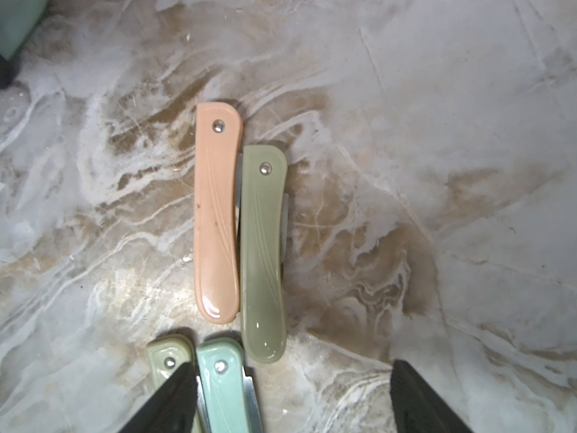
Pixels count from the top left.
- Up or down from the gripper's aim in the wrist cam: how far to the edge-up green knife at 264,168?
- 49 mm up.
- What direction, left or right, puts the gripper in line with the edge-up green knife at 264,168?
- Left.
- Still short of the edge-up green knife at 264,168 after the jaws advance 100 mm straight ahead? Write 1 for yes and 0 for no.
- 0
